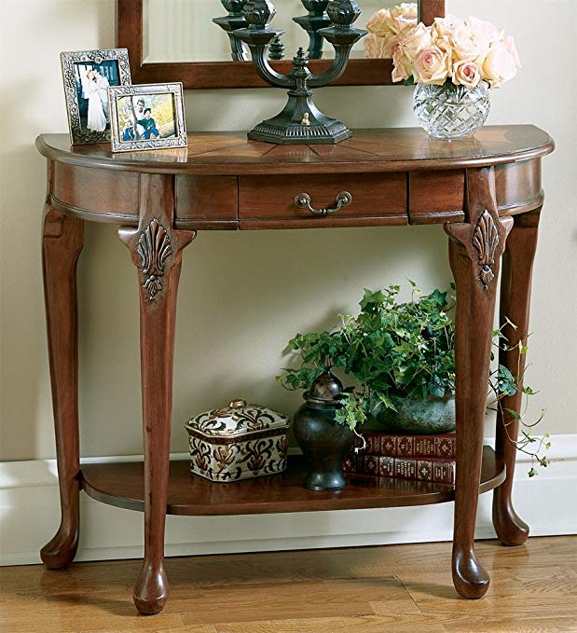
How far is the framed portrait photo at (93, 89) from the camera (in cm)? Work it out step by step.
Edge pixels: (95, 50), (95, 143)
Physical size ≈ 20.0 cm
Apparent size = 143 − 50 = 93 px
Focal length ≈ 1720 px
Distance from the camera = focal length × physical size / apparent size = 1720 × 20.0 / 93 = 369.9 cm
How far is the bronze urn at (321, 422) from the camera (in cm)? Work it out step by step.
Edge pixels: (314, 380), (337, 491)
Physical size ≈ 25.8 cm
Apparent size = √((337 − 314)² + (491 − 380)²) = 113 px
Distance from the camera = focal length × physical size / apparent size = 1720 × 25.8 / 113 = 392.7 cm
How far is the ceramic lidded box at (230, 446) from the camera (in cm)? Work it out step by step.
Edge pixels: (185, 427), (289, 427)
Physical size ≈ 24.3 cm
Apparent size = 289 − 185 = 104 px
Distance from the camera = focal length × physical size / apparent size = 1720 × 24.3 / 104 = 401.9 cm
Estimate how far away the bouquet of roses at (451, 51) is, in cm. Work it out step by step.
Edge pixels: (364, 40), (517, 53)
Physical size ≈ 31.9 cm
Apparent size = √((517 − 364)² + (53 − 40)²) = 154 px
Distance from the camera = focal length × physical size / apparent size = 1720 × 31.9 / 154 = 356.3 cm
